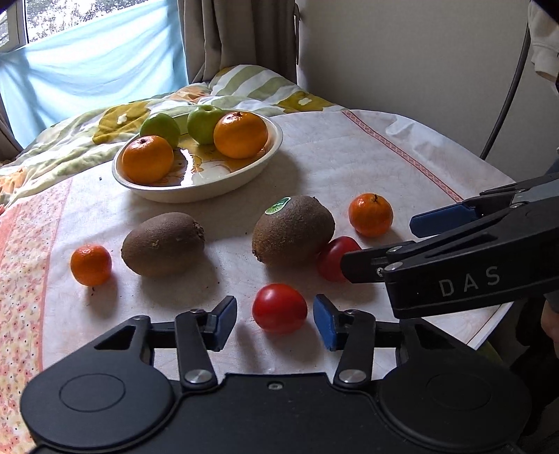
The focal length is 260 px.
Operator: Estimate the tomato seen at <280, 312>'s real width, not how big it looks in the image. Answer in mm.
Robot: 32 mm
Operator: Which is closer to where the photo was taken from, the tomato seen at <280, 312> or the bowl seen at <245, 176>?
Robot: the tomato
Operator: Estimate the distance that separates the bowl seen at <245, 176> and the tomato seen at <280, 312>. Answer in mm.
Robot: 139 mm
